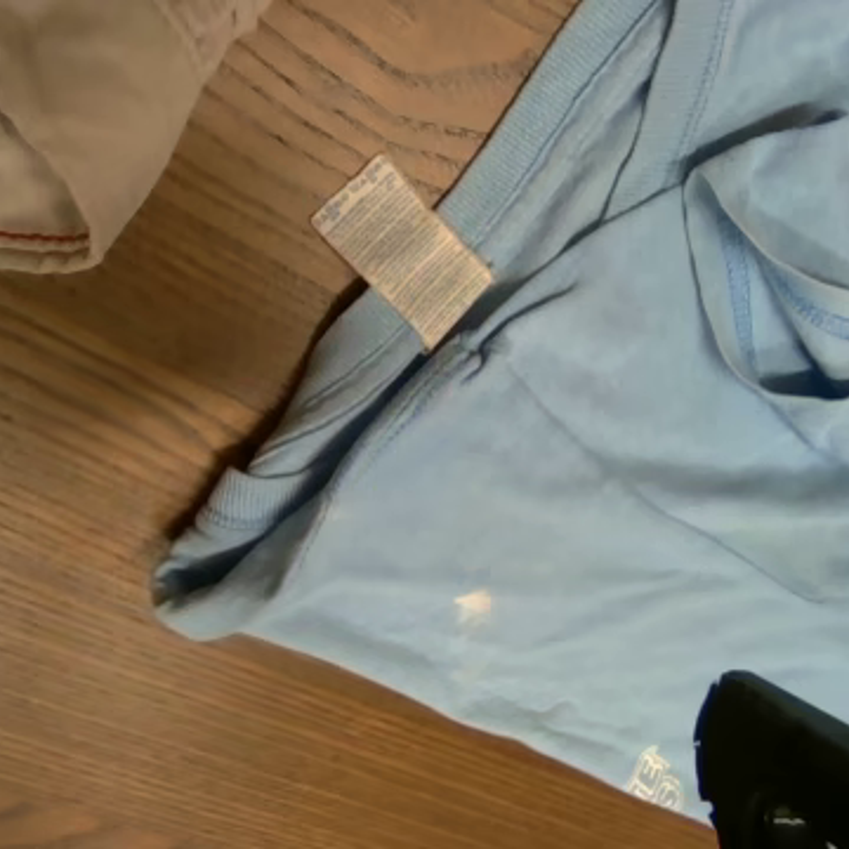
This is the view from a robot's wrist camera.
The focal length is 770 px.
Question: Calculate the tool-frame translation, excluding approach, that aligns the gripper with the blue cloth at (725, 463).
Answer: 13 centimeters right, 5 centimeters down

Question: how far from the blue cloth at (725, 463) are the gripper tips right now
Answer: 21 centimeters

